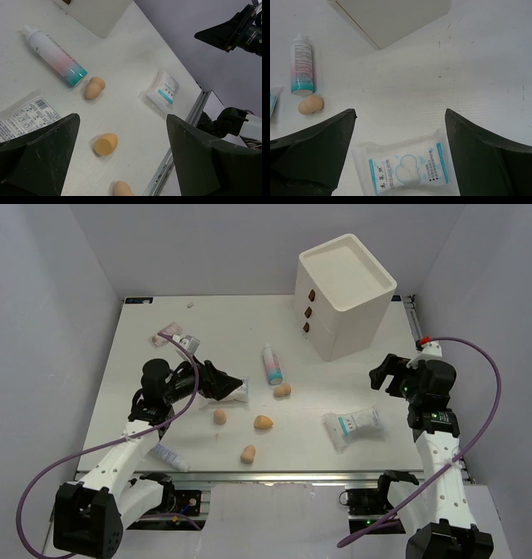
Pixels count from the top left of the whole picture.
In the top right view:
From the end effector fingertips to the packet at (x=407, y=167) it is 6.0 inches.
